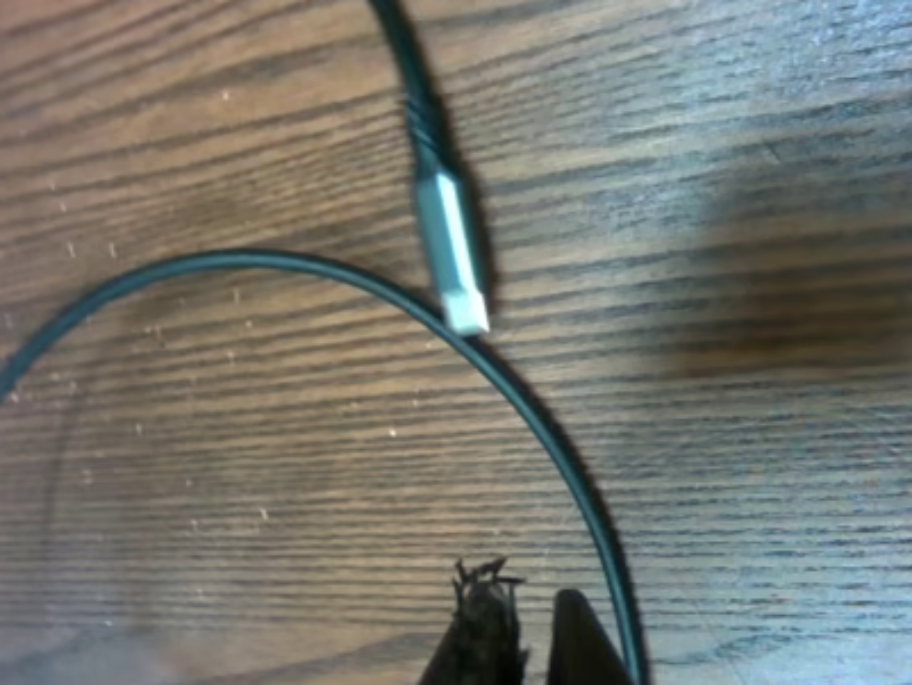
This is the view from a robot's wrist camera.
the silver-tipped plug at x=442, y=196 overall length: 3.2 cm
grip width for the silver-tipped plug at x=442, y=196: 1.0 cm
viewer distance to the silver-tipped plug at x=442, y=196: 13.6 cm
